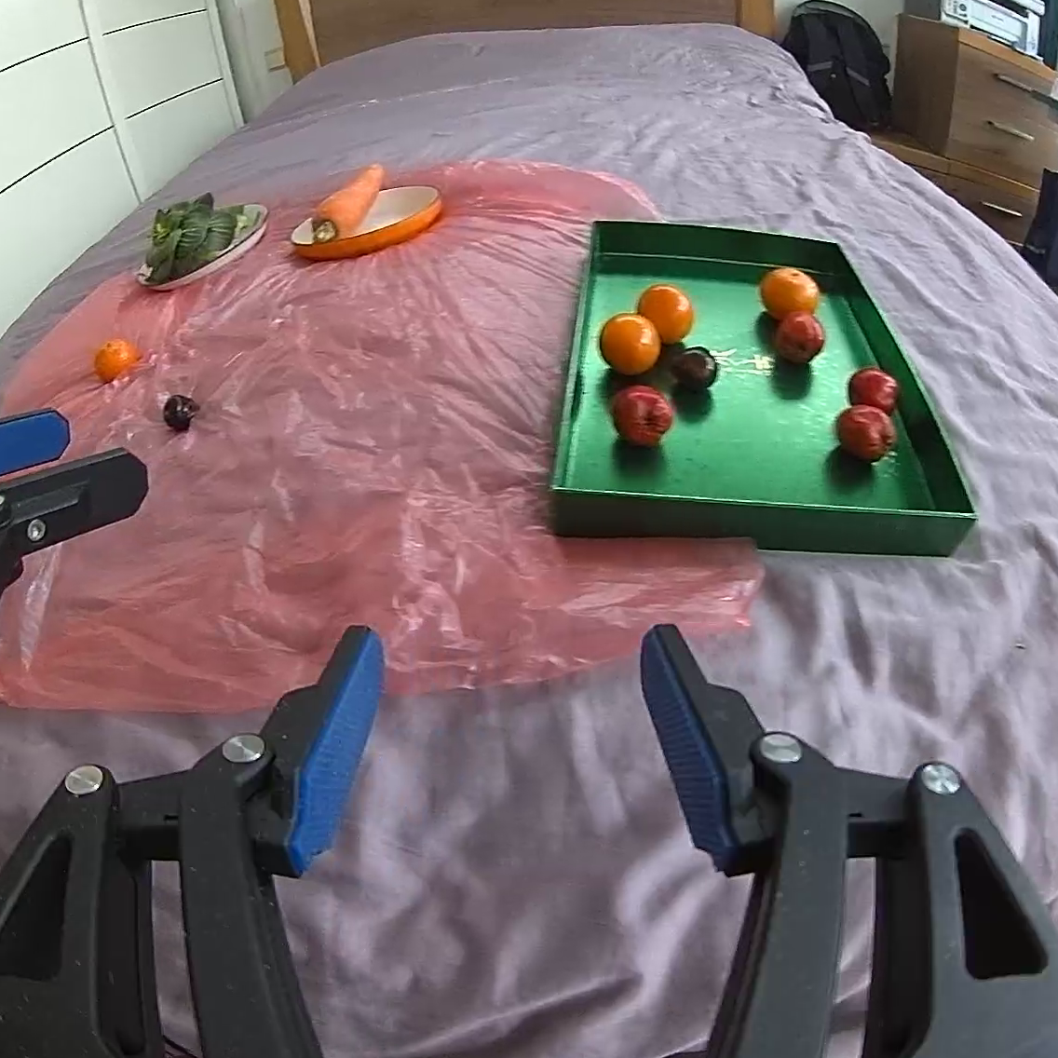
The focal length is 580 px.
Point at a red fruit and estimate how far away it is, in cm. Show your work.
Pixel: (639, 412)
Edges: (612, 416), (672, 416)
Size in the image = 672 - 612 = 60 px
True size ≈ 3.2 cm
Depth = focal length × true size / size in the image = 580 × 3.2 / 60 = 30.9 cm
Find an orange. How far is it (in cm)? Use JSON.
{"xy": [665, 306], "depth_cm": 34.3}
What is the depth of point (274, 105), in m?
1.232
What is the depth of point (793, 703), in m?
0.198
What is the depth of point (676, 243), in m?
0.441
